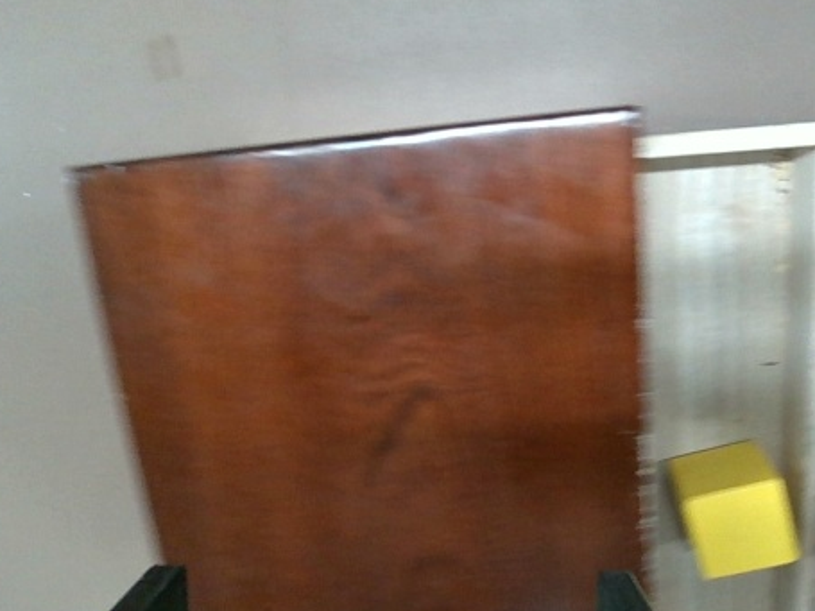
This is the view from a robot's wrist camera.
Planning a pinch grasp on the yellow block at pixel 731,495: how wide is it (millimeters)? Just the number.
51

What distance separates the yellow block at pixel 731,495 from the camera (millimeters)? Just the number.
349

